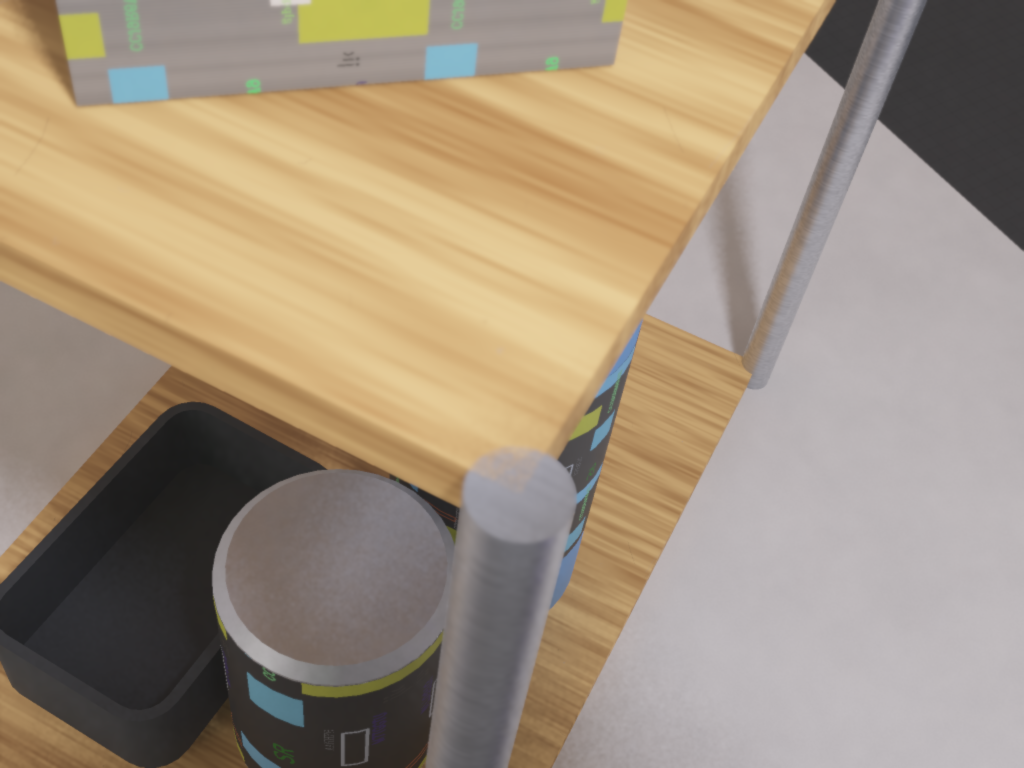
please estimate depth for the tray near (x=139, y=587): Around 19.9 inches.
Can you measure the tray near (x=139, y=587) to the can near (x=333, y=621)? Around 5.8 inches.
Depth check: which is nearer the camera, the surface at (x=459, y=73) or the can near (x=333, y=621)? The surface at (x=459, y=73).
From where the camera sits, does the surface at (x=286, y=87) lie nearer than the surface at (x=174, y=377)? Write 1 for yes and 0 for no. 1
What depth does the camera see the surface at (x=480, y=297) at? Around 7.7 inches.
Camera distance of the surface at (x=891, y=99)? Around 86.8 inches.
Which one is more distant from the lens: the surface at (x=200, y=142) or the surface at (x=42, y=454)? The surface at (x=42, y=454).
